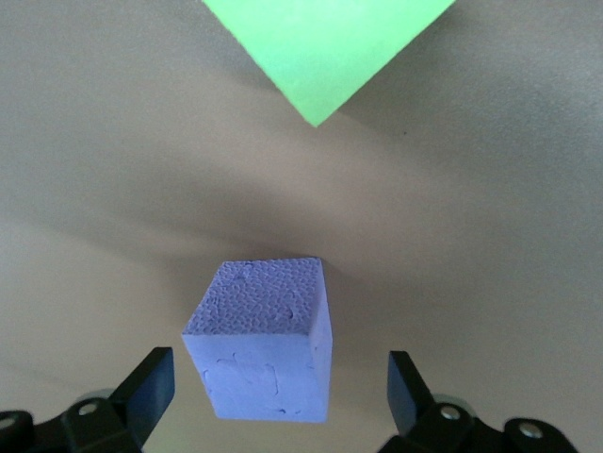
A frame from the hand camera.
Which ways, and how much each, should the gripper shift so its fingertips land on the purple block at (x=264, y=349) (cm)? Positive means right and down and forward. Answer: [-0.8, -0.9, 0.0]
